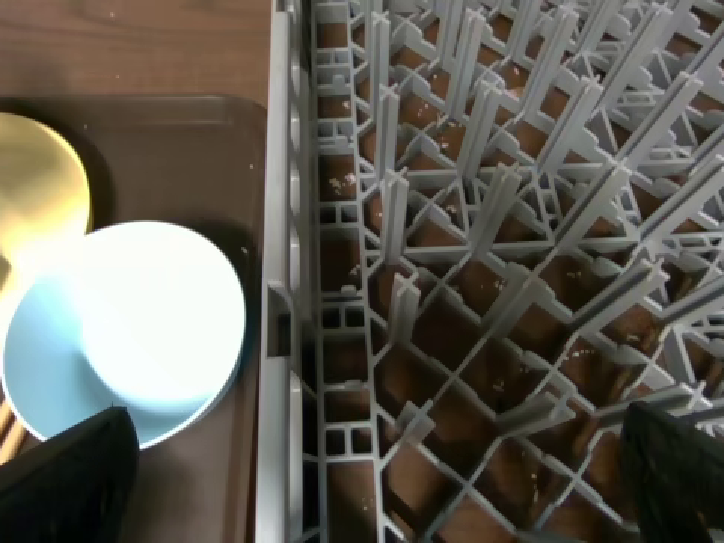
Q1. Determine the additional camera distance of pixel (548,118) over pixel (668,355).
A1. 6 centimeters

Q2. Let me know whether pixel (433,468) is farther from the camera than 37 centimeters. Return a boolean.
A2. False

Q3. Can you tell how far pixel (471,518) is from the camera?
A3. 24 centimeters

Q4. Range to pixel (174,230)?
A4. 26 centimeters

Q5. How far away from the viewer does pixel (186,189) sit?
A5. 33 centimeters

